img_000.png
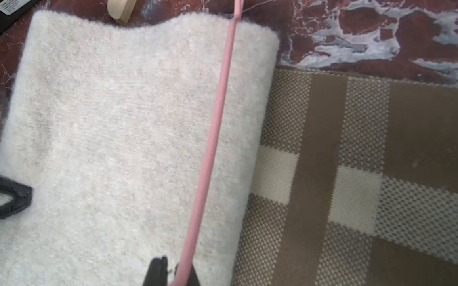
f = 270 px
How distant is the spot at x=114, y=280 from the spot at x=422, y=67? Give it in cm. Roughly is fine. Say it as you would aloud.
twenty-three centimetres
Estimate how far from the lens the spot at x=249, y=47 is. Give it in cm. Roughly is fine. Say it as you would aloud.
seventeen centimetres
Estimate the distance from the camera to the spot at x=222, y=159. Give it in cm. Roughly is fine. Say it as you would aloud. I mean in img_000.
sixteen centimetres
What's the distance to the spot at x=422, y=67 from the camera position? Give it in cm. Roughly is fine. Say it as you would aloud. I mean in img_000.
nineteen centimetres
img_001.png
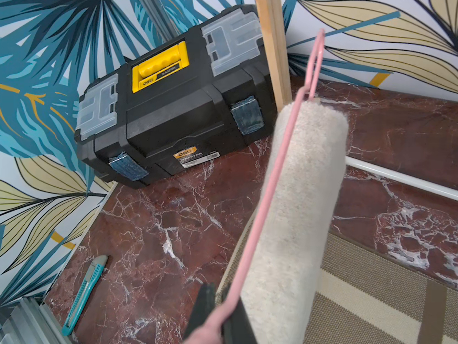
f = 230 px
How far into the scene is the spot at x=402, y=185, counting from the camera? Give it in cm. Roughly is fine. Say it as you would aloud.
forty centimetres
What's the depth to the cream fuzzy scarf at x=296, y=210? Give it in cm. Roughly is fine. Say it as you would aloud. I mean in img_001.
eighteen centimetres
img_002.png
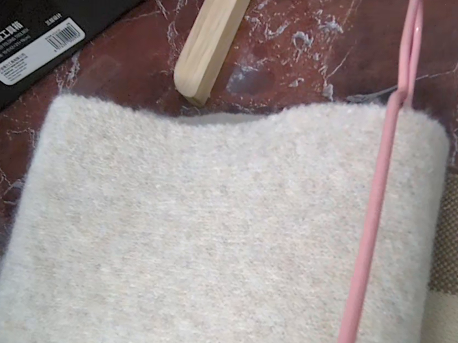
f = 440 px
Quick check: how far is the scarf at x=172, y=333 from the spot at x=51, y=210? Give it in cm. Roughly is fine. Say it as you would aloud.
nine centimetres
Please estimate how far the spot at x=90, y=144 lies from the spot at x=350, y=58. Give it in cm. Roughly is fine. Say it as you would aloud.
sixteen centimetres
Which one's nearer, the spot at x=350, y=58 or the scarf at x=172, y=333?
the scarf at x=172, y=333
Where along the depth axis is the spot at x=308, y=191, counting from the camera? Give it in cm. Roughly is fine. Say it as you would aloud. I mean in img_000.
nineteen centimetres
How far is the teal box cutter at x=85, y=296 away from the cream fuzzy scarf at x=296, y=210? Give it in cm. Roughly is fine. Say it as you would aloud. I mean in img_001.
fifty-two centimetres
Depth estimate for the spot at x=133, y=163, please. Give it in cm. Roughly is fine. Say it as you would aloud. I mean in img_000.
seventeen centimetres
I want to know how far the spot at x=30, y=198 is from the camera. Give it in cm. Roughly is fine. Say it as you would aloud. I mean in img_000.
nineteen centimetres
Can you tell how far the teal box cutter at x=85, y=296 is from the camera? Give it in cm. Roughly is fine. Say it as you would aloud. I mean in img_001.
forty-nine centimetres
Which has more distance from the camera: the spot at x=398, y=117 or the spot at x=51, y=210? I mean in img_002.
the spot at x=51, y=210
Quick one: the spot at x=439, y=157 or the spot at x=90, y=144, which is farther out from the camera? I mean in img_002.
the spot at x=90, y=144
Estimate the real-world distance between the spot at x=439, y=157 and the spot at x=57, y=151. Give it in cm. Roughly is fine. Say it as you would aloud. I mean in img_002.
nineteen centimetres
